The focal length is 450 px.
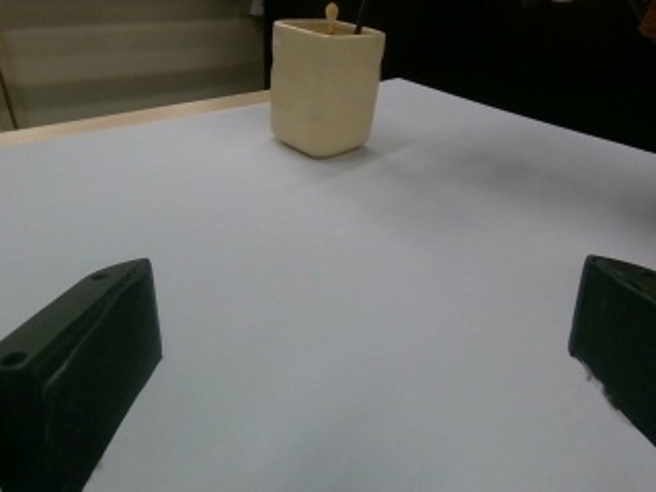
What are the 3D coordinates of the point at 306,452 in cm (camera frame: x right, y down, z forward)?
(-0.9, 8.2, 17.6)

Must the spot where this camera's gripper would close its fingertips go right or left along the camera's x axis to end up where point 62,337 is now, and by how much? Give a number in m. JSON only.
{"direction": "left", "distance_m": 0.044}

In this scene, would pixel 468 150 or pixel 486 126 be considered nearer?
pixel 468 150

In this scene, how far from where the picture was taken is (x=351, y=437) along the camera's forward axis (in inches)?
7.22

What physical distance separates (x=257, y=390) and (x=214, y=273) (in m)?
0.09

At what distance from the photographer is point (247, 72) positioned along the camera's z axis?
1.83 metres

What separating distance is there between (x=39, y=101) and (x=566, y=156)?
1435 mm

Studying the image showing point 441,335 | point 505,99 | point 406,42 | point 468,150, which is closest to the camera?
point 441,335

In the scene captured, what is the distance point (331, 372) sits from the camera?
0.21 m

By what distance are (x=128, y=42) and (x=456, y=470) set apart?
1617mm

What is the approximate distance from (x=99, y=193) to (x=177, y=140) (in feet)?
0.40

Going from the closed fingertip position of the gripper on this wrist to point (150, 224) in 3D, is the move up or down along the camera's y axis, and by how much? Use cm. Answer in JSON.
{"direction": "up", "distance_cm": 2.2}

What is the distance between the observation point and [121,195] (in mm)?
329

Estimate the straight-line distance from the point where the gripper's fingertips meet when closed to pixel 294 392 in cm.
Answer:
10.6

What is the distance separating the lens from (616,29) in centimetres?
77.8

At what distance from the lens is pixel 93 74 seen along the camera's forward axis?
139.4 centimetres

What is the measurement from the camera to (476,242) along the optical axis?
1.070 feet

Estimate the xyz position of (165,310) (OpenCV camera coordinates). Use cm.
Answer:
(-8.6, 3.4, 23.4)

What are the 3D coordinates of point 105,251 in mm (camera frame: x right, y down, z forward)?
(-137, 3, 270)

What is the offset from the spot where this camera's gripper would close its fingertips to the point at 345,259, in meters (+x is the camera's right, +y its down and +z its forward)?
(0.004, 0.001, 0.177)

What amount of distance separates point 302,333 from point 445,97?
545 millimetres

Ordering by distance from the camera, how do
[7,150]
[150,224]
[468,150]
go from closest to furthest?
[150,224] → [7,150] → [468,150]

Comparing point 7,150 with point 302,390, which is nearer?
point 302,390

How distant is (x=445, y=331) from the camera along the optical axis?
244 millimetres

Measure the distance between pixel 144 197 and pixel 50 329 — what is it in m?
0.29

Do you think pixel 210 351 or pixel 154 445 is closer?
pixel 154 445

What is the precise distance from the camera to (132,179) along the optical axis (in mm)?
353
